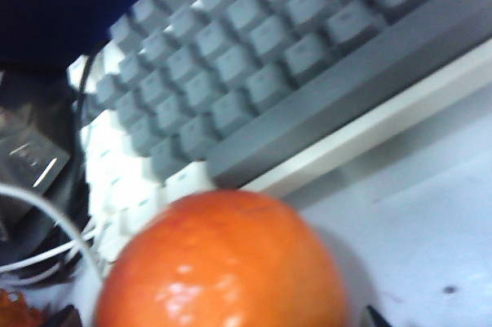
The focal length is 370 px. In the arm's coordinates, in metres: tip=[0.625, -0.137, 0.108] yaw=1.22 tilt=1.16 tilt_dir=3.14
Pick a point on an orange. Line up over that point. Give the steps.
Orange: pixel (224, 276)
Spot straight below the gripper: (218, 310)
Offset right in the picture ≈ 0.011 m
Offset up in the picture ≈ 0.005 m
Picture right, in the arm's axes = (cos(yaw), sin(yaw)) = (cos(1.22), sin(1.22)) = (0.344, 0.939)
Picture up, in the arm's axes = (-sin(yaw), cos(yaw)) = (-0.939, 0.344)
Move = offset right × picture right + offset up × picture up = 0.011 × (0.344, 0.939) + 0.005 × (-0.939, 0.344) = (-0.001, 0.012) m
Target = tip + move = (0.625, -0.137) + (-0.001, 0.012) = (0.624, -0.125) m
Distance to move = √((-0.001)² + 0.012²) = 0.012 m
Lined up before moving (within 0.02 m)? 0.012 < 0.02, so yes
